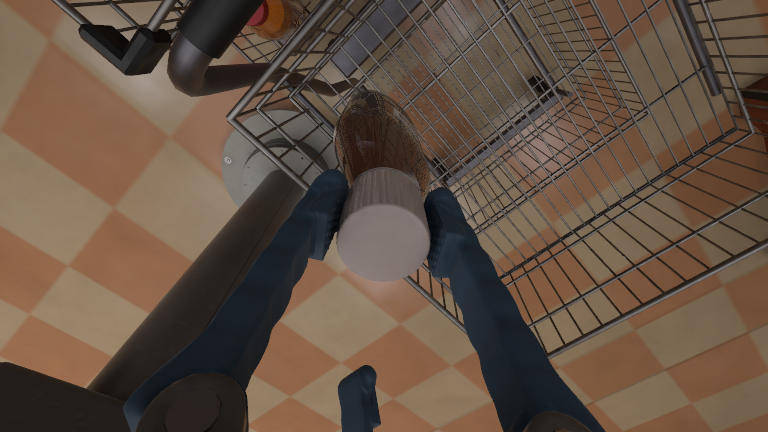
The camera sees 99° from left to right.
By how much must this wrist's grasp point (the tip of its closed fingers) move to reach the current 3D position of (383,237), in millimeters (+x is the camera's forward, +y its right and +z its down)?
(-33, 0, 14)

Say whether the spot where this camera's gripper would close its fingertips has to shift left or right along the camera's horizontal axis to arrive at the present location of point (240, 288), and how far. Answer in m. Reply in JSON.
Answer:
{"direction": "left", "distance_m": 0.041}

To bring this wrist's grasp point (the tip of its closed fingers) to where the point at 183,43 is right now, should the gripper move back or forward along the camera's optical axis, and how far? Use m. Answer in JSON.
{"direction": "forward", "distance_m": 0.049}

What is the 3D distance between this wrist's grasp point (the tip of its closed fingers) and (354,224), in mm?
40

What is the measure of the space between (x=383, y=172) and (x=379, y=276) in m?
0.052

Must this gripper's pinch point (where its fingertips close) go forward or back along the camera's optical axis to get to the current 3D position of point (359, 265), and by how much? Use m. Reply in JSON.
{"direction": "back", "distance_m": 0.026}

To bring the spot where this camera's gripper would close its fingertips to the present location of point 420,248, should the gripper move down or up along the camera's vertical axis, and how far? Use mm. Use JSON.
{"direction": "down", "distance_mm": 19}

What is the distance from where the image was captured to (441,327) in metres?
1.789

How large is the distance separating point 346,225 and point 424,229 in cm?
3.4

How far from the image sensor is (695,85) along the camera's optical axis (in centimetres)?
121.6

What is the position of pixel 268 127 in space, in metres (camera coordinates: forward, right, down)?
(1.231, -0.433, -0.332)

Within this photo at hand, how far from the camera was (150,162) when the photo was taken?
1.339 metres

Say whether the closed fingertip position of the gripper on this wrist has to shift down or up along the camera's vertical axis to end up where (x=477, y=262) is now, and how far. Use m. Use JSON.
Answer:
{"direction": "down", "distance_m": 0.023}

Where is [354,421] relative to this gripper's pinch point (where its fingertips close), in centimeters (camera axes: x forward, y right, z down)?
(4.7, -2.0, 14.5)

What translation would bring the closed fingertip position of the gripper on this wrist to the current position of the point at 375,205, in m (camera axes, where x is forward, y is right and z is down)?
(-0.041, -0.003, 0.000)

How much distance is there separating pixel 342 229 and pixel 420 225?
3.4 centimetres

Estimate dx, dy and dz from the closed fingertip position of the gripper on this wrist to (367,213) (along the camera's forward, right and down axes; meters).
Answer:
(-0.039, -0.007, 0.004)

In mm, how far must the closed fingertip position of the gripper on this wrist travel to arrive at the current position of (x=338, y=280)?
1508

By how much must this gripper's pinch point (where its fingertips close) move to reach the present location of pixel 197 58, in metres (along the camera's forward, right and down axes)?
(0.056, -0.132, -0.107)

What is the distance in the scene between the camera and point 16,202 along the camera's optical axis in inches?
55.86
